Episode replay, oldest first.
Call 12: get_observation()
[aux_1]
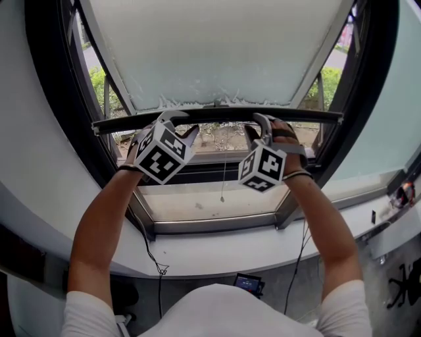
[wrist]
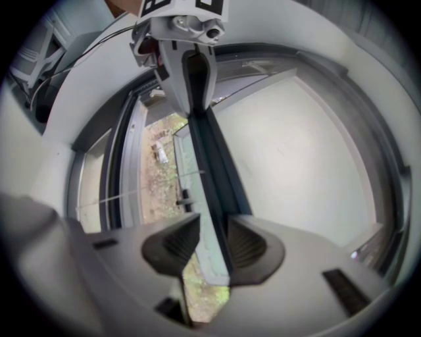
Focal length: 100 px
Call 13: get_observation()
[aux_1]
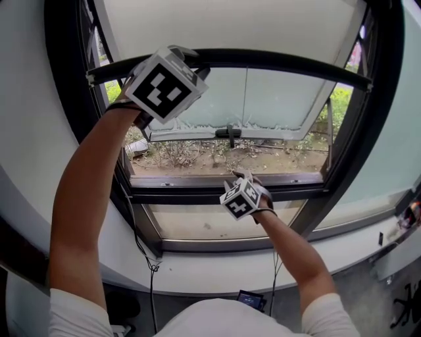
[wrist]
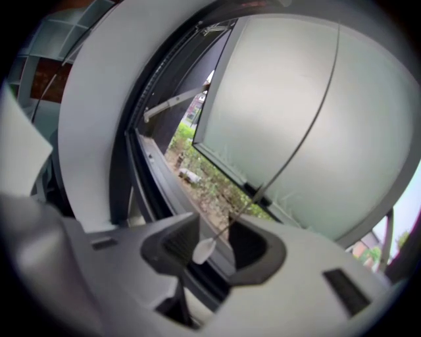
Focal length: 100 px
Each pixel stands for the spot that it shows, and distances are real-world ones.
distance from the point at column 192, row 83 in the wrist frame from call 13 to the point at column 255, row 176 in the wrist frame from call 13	46.8 centimeters
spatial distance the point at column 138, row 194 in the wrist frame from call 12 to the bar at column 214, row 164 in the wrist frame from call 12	27.7 centimeters
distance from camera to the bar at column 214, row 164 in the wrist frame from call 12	12.2 centimeters
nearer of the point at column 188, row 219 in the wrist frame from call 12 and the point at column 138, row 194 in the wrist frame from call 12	the point at column 188, row 219 in the wrist frame from call 12
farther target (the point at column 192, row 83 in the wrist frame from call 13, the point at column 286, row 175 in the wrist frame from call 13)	the point at column 192, row 83 in the wrist frame from call 13
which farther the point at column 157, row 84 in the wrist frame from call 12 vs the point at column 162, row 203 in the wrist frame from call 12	the point at column 162, row 203 in the wrist frame from call 12
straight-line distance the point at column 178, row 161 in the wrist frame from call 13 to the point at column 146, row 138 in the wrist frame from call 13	179.9 centimeters
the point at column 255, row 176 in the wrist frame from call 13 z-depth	35.4 centimeters
